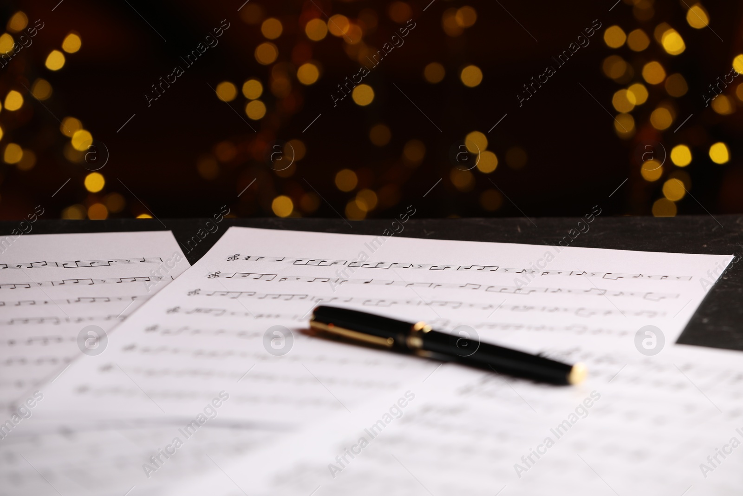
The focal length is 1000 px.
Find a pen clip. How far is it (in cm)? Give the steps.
Location: (352, 334)
Edge pixels: (310, 323), (394, 345)
Size in pixels = sqrt((394 - 310)**2 + (345 - 323)**2) = 87 px
True size ~ 3.4 cm
Distance = focal length * true size / size in pixels = 1000 * 3.4 / 87 = 39.1 cm
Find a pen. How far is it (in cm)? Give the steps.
Location: (441, 346)
Edge pixels: (312, 314), (584, 377)
Size in pixels = sqrt((584 - 312)**2 + (377 - 314)**2) = 279 px
True size ~ 10.5 cm
Distance = focal length * true size / size in pixels = 1000 * 10.5 / 279 = 37.6 cm
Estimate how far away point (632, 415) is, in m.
0.34
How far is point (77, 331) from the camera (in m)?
0.41
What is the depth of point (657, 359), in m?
0.37
